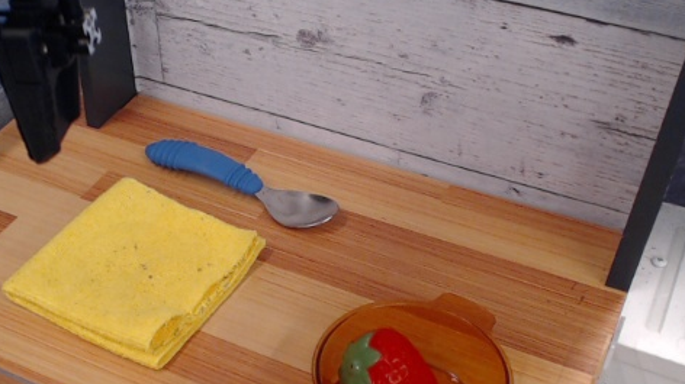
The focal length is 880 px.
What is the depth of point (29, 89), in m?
0.267
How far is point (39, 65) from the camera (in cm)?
26.1
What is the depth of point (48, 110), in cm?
27.3
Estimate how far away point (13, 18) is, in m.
0.257
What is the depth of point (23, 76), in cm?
26.3
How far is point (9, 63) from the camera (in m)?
0.261
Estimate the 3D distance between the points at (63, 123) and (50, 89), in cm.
3.0
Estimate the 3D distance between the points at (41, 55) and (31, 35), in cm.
0.7
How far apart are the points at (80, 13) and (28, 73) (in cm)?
2.3
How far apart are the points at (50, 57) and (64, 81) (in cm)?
2.7
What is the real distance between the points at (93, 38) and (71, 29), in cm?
0.9
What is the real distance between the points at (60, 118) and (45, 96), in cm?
2.6
